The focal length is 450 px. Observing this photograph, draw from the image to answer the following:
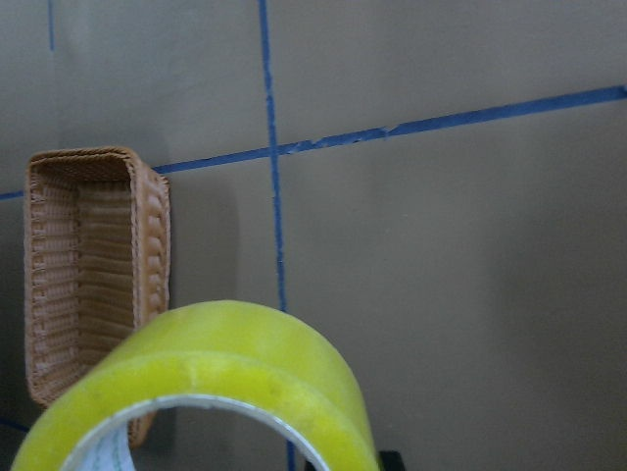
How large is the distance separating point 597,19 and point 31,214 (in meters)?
0.674

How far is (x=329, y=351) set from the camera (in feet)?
0.504

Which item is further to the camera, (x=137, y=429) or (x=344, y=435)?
(x=137, y=429)

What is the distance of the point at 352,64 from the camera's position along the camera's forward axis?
42.7 centimetres

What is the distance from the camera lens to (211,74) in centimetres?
51.9

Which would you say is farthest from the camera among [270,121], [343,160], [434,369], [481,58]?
[270,121]

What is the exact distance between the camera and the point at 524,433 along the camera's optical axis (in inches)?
14.16

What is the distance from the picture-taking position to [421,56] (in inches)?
15.42

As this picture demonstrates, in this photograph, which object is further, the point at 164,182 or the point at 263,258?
the point at 164,182

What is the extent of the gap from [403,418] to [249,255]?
228mm

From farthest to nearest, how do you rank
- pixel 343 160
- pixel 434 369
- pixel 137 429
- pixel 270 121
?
1. pixel 137 429
2. pixel 270 121
3. pixel 343 160
4. pixel 434 369

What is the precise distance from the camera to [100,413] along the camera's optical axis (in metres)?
0.122

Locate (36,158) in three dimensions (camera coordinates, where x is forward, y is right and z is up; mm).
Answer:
(604, -372, 101)

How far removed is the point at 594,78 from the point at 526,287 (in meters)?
0.161

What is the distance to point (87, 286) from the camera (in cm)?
64.8

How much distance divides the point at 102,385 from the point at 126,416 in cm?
1.1

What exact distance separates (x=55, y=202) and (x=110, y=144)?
0.383 feet

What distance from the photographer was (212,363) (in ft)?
0.400

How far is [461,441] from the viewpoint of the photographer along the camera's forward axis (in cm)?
38.6

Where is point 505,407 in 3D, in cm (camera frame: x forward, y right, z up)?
(36.7, 15.4, -14.1)

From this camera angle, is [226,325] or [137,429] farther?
[137,429]

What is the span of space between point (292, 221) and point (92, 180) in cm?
32.8

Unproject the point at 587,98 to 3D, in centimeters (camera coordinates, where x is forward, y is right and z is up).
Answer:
(32.9, 19.9, 9.9)
